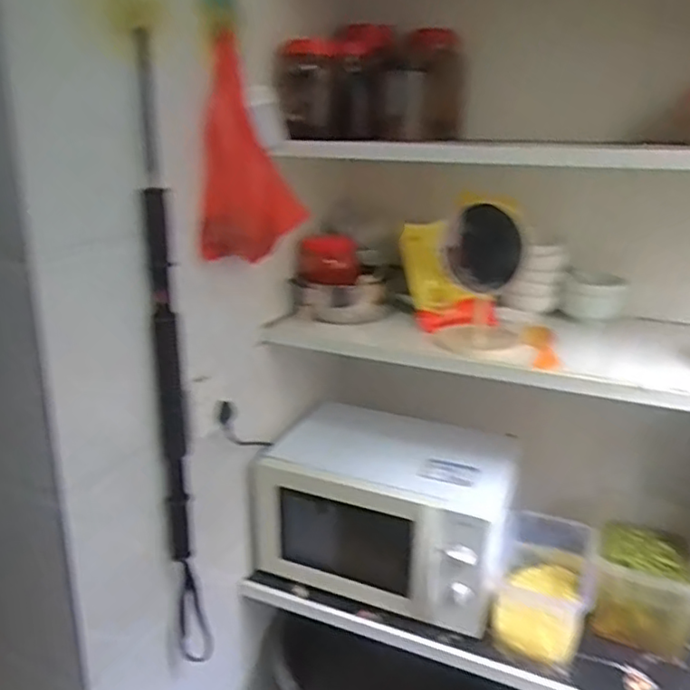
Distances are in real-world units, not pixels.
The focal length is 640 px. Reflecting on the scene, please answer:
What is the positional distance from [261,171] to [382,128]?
228mm

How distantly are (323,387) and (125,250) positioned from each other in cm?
60.6

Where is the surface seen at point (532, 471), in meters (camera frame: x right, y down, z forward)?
(0.376, 0.253, 1.282)

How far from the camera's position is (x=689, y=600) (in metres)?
1.013

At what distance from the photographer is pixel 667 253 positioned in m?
1.210

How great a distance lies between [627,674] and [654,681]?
0.137 ft

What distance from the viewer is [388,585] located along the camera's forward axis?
1155mm

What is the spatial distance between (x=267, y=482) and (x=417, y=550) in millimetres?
276

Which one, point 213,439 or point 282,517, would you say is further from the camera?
point 282,517

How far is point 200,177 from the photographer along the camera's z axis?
29.68 inches

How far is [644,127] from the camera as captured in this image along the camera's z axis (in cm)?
107.6

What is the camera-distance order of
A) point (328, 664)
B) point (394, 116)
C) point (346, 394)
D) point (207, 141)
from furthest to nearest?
point (328, 664) → point (346, 394) → point (394, 116) → point (207, 141)

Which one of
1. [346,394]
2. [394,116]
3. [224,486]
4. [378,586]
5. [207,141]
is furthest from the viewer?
[346,394]

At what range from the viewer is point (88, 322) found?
68.8cm

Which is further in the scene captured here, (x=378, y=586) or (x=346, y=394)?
(x=346, y=394)

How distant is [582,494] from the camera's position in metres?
1.263

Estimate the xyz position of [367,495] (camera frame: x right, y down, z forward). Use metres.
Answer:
(0.037, 0.253, 1.074)

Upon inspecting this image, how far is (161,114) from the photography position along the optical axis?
2.178ft

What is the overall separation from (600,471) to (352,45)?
90.8 cm

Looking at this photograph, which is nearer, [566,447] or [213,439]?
[213,439]

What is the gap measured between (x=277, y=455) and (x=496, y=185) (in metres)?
0.687

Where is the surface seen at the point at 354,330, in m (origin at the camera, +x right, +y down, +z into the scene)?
(0.016, -0.026, 1.108)

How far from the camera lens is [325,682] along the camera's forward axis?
1.416 meters
